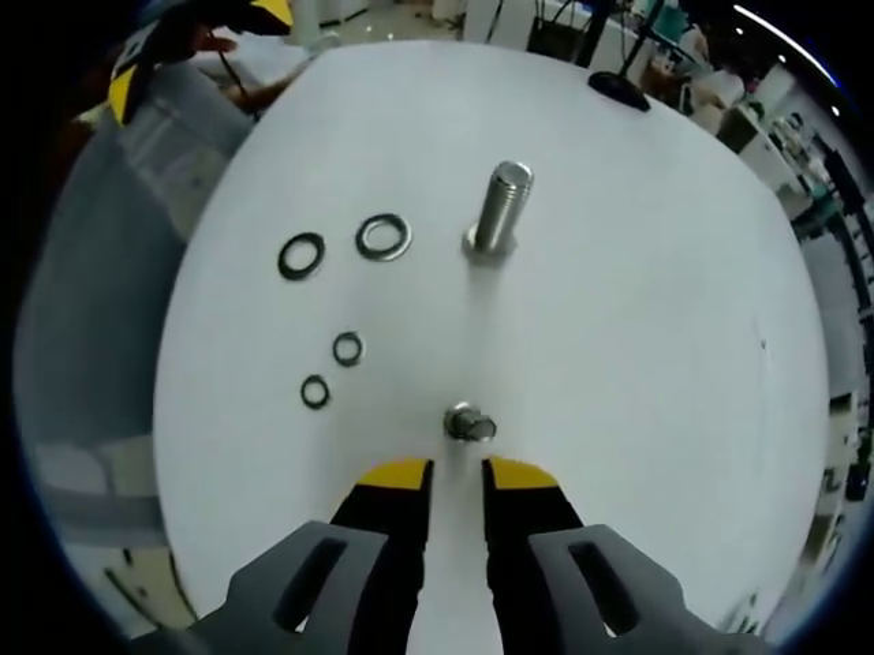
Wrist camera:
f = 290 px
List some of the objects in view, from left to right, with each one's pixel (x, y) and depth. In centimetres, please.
metal washer ring: [287, 272], 16.3 cm
metal washer ring: [365, 250], 16.9 cm
silver metal bolt: [490, 240], 15.4 cm

